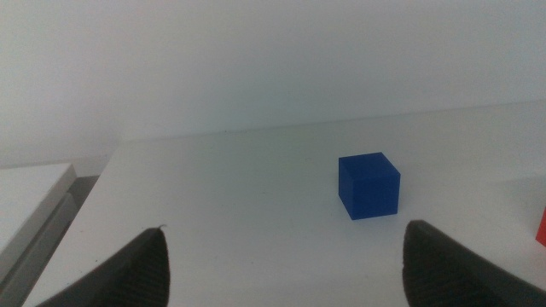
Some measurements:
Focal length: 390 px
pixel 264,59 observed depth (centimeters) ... 58.6
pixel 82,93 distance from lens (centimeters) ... 59.0
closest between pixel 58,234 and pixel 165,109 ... pixel 58,234
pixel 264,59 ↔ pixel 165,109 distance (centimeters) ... 17.4
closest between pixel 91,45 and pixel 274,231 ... pixel 274,231
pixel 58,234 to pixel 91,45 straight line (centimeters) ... 26.8
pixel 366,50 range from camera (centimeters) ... 59.3
